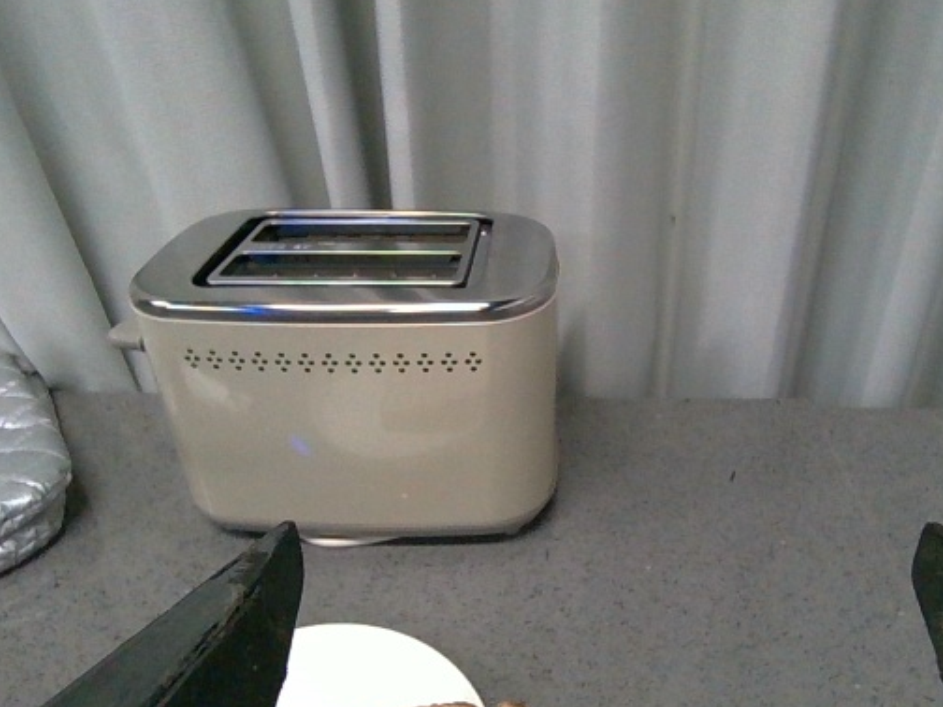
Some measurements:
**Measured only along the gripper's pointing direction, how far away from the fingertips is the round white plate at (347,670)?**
about 195 millimetres

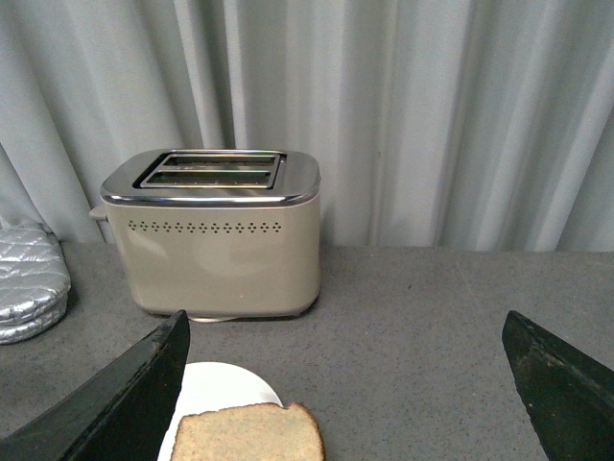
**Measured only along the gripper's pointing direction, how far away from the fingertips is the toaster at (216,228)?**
about 286 millimetres

